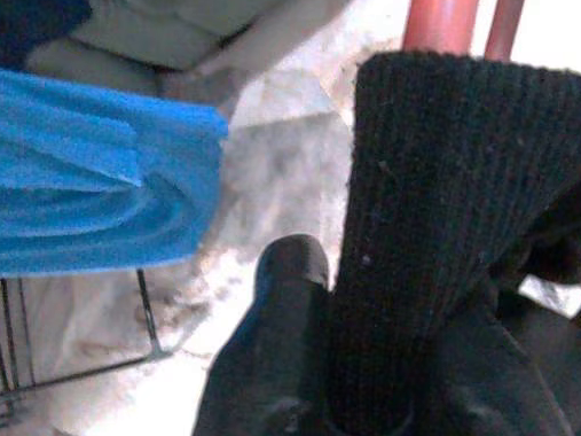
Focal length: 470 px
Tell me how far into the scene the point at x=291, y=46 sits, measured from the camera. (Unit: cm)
The camera is 108.5 cm from the point at x=291, y=46.
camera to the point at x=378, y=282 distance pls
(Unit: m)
Its depth is about 0.063 m.
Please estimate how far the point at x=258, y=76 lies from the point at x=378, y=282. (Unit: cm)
It's about 113.0 cm.
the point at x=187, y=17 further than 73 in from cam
No
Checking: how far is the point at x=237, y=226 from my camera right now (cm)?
Depth: 112.2 cm.
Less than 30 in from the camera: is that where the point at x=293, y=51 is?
No
